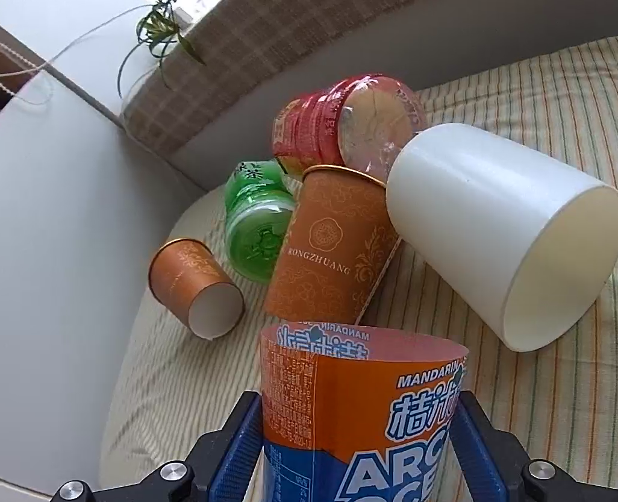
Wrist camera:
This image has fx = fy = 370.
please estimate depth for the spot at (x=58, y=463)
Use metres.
Maybe 0.38 m.
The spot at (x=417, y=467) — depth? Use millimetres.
80 mm or so.
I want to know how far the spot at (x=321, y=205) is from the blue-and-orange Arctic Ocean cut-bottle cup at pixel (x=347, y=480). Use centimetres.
Estimated: 14 cm.
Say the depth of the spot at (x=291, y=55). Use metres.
0.42 m from the camera.
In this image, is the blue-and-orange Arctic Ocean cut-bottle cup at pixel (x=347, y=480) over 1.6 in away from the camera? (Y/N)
Y
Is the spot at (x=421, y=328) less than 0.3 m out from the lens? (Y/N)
Y
